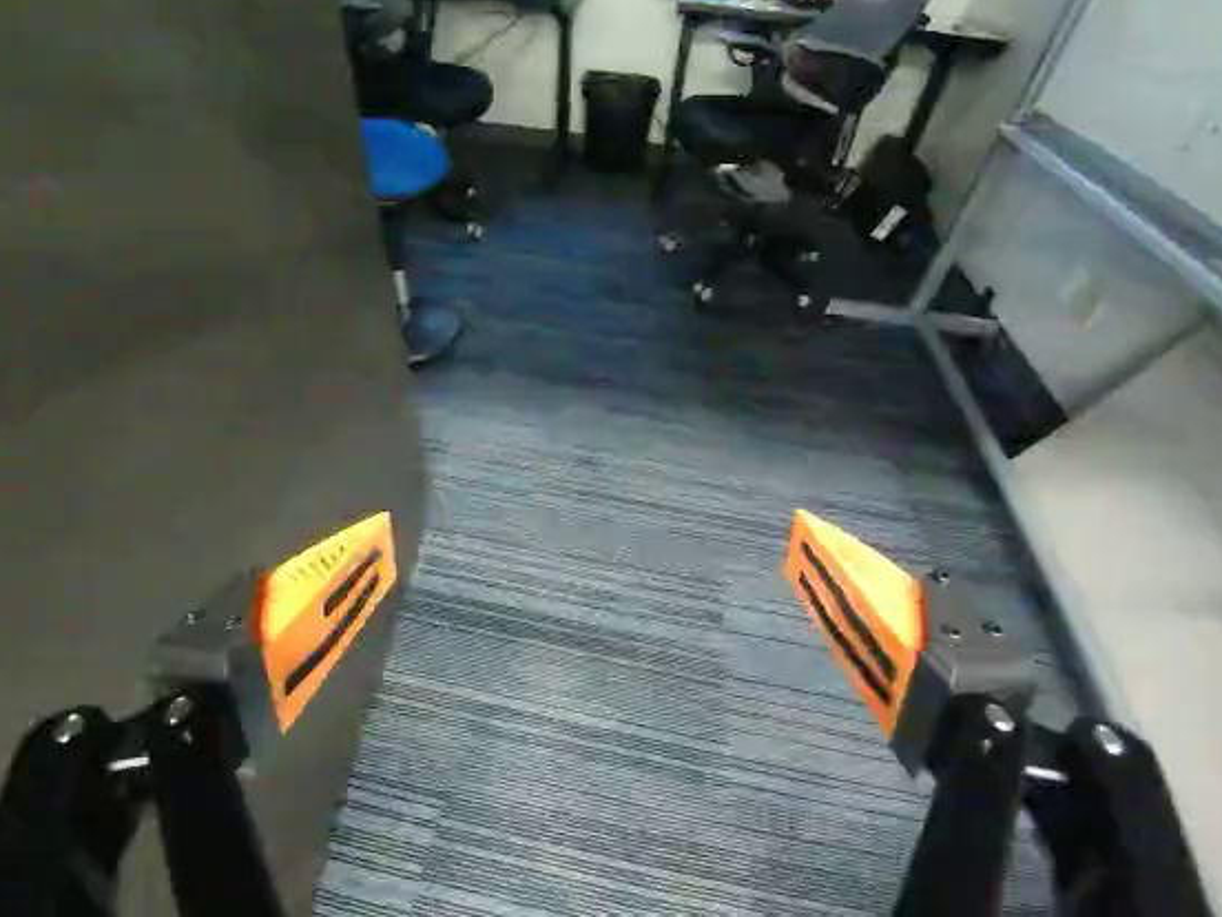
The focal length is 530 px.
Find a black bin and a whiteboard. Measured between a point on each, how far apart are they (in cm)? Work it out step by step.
Black bin: at (620, 98), depth ≈ 250.7 cm
Whiteboard: at (1158, 80), depth ≈ 93.6 cm
Offset in the image plane ≈ 123.8 cm
Depth offset = 250.7 − 93.6 = 157.1 cm
Total distance = √(offset in the image plane² + depth offset²) = √(123.8² + 157.1²) = 200.0 cm
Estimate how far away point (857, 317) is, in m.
1.862
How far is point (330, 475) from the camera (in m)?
0.649
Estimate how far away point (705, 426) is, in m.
1.426
